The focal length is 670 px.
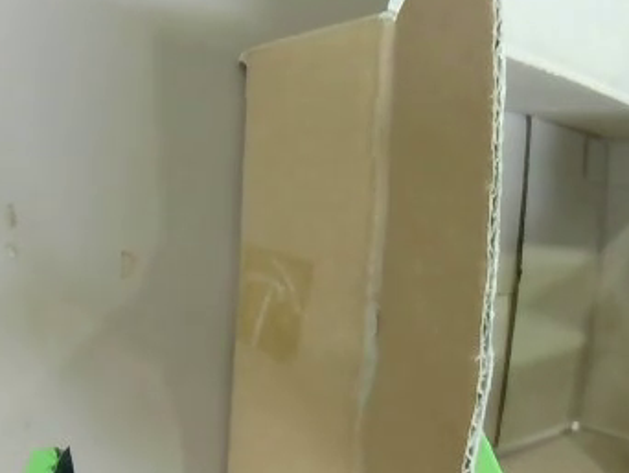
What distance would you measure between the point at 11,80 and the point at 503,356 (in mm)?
361

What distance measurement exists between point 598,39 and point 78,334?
0.30 meters

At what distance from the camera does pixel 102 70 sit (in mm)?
273

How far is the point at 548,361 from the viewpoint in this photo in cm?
49.1

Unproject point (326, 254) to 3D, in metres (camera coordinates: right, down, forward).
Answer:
(0.005, 0.007, 0.261)

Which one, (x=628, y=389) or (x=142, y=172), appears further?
(x=628, y=389)

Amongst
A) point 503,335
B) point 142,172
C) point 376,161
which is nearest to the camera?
point 376,161

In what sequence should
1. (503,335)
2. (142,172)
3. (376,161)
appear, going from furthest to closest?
(503,335), (142,172), (376,161)

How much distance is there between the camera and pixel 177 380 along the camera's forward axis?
0.31 m

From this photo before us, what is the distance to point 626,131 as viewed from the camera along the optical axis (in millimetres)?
459

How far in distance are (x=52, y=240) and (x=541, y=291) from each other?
13.80 inches

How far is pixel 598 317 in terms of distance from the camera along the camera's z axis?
52.1cm

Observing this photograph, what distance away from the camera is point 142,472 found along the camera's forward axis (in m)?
0.30

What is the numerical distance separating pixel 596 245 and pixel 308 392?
0.35 meters

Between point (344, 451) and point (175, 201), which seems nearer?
point (344, 451)

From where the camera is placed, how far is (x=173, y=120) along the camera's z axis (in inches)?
11.65

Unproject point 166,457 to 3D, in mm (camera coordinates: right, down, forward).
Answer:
(-70, 108, 308)

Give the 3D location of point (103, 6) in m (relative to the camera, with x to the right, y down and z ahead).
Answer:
(-0.090, -0.102, 0.271)

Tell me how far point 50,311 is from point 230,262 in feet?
0.30

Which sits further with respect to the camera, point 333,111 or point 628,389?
point 628,389

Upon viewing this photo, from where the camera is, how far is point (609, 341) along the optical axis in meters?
0.51

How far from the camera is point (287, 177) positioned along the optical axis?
0.28m

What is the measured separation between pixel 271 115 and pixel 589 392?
1.269 feet
